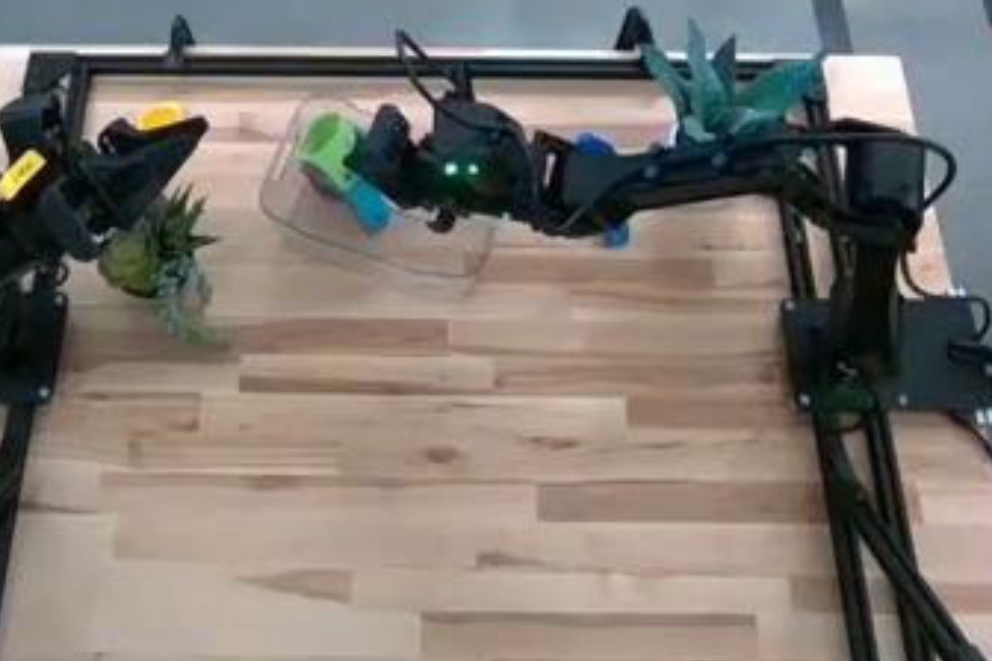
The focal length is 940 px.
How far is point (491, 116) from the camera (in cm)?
80.9
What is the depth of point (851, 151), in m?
0.729
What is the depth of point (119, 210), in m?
0.658
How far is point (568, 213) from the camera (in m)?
0.829
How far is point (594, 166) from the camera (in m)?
0.823
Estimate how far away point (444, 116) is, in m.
0.901
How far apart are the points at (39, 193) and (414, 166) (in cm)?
38.6
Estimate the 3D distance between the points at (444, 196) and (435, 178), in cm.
2.1
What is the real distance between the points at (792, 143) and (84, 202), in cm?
52.1
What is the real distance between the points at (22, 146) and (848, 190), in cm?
61.2
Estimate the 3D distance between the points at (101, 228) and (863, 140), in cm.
58.0
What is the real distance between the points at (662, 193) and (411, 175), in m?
0.244
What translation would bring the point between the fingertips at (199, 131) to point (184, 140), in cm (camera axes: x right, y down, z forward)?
-0.5, 0.9, -2.5
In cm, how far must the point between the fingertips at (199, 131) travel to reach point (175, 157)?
3.4
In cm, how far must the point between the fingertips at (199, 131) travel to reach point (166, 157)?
3.8
